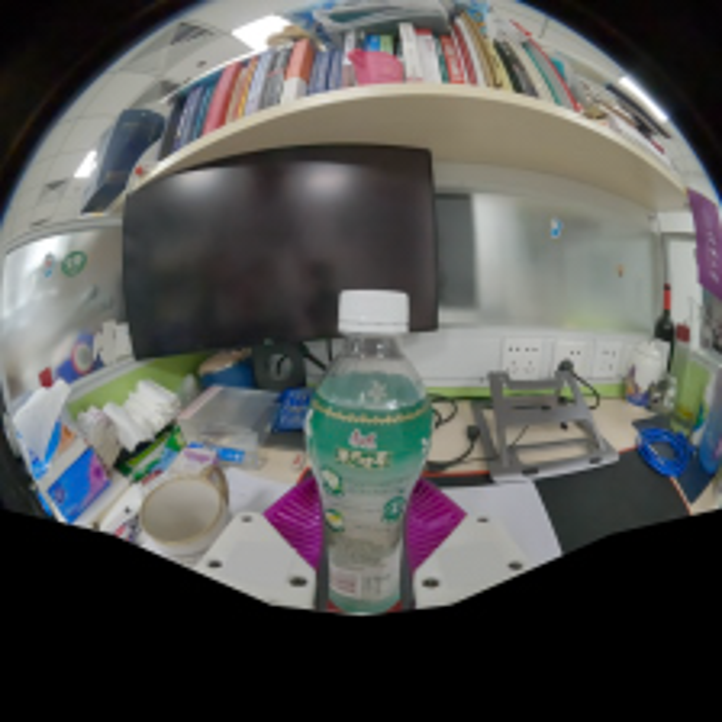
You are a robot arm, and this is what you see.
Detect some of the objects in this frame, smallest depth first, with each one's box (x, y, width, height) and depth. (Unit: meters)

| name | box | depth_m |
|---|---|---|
| white paper sheet | [445, 483, 116, 84] | 0.249 |
| white paper sheet | [226, 467, 67, 49] | 0.311 |
| black monitor | [122, 145, 316, 213] | 0.381 |
| white power outlet | [551, 342, 39, 35] | 0.446 |
| gray metal laptop stand | [474, 371, 145, 112] | 0.460 |
| white power outlet | [503, 338, 39, 42] | 0.474 |

